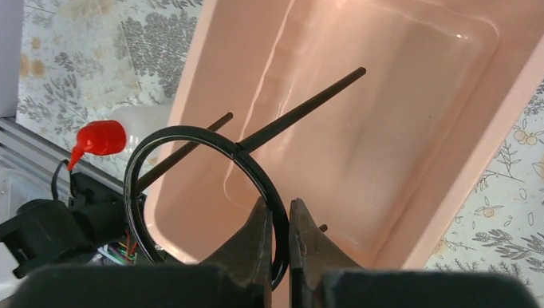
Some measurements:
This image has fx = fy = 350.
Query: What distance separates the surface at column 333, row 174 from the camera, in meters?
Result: About 0.381 m.
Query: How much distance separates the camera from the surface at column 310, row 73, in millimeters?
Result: About 373 mm.
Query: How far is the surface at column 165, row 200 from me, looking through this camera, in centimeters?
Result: About 30.6 cm.
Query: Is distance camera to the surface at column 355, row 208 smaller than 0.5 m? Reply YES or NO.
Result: YES.
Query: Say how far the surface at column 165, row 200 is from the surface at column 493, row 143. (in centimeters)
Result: About 25.2 cm.
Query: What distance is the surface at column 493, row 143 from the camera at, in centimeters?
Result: About 18.7 cm.
